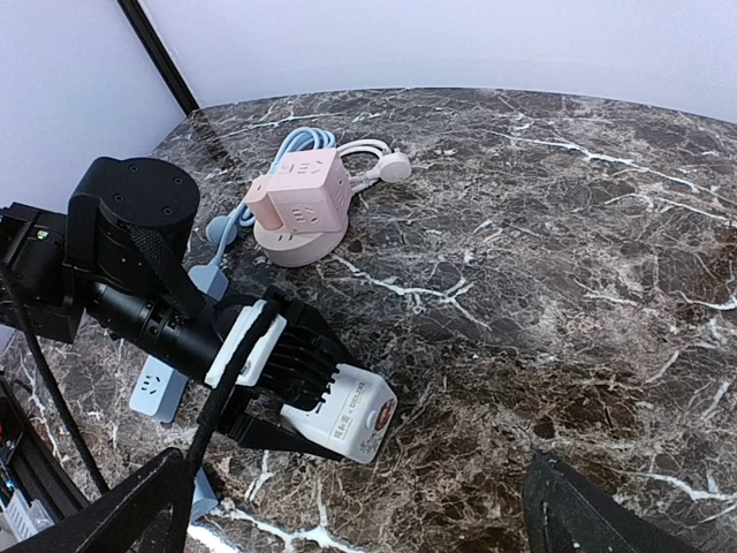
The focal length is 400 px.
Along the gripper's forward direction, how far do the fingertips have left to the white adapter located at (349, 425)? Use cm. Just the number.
10.9

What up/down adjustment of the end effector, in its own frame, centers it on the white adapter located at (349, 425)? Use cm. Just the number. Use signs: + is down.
9.6

